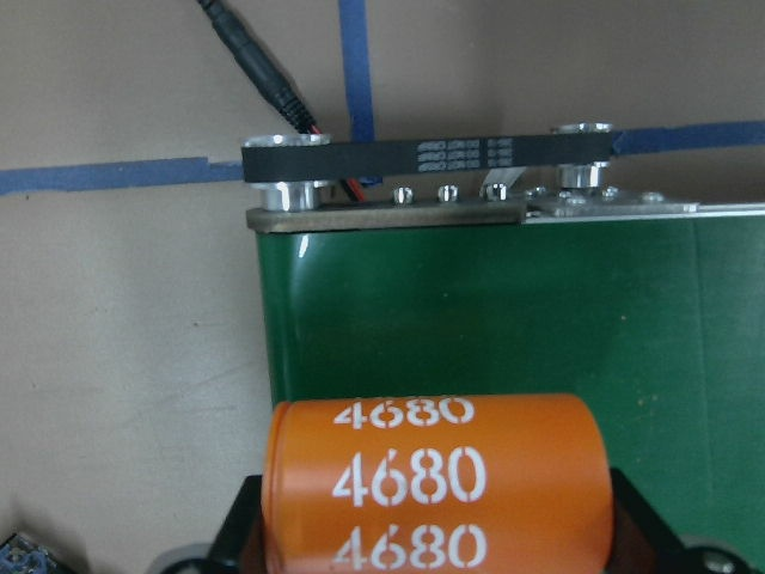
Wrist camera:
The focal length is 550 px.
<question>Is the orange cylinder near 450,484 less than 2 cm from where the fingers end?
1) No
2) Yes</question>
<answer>1</answer>
